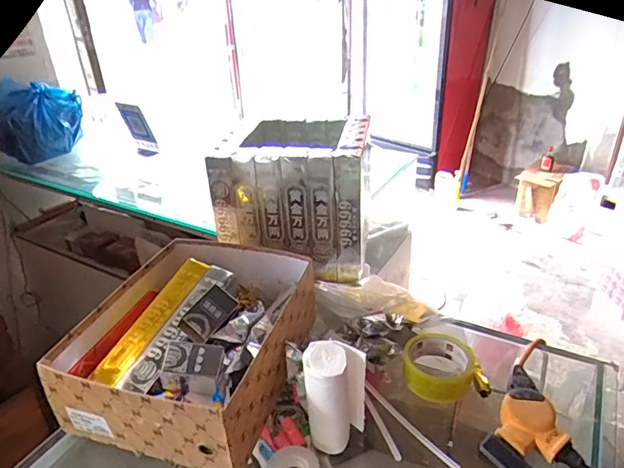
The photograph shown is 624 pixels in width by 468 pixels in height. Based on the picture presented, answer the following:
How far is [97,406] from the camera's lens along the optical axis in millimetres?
540

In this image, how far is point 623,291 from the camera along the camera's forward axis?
182.8 cm

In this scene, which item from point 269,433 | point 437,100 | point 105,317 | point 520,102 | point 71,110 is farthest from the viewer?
point 437,100

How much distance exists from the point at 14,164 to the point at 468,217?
6.636 ft

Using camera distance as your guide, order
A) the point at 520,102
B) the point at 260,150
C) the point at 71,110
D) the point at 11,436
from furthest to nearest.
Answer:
the point at 520,102 > the point at 71,110 > the point at 11,436 > the point at 260,150

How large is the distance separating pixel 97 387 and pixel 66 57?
1.500m

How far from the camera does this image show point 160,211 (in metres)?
1.327

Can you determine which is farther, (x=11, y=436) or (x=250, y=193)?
(x=11, y=436)

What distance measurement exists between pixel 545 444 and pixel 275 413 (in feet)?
1.477

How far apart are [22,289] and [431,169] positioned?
6.087ft

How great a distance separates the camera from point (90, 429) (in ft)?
1.870

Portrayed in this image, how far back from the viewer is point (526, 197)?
7.800ft

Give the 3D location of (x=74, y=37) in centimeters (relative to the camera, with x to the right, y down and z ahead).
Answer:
(-81.6, -67.4, 167.5)

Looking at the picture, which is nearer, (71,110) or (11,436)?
(11,436)

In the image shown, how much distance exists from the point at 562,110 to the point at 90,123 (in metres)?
1.849

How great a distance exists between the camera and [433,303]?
6.799 ft

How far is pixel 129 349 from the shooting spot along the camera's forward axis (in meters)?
0.611

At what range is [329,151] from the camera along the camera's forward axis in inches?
29.75

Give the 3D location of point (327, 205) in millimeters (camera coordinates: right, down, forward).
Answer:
(25, -46, 773)

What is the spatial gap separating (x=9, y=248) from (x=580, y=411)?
1.852 metres

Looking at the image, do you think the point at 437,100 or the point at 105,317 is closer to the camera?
the point at 105,317

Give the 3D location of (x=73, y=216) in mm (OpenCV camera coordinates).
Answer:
(-715, -52, 1460)

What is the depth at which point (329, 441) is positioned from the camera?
55.5 centimetres
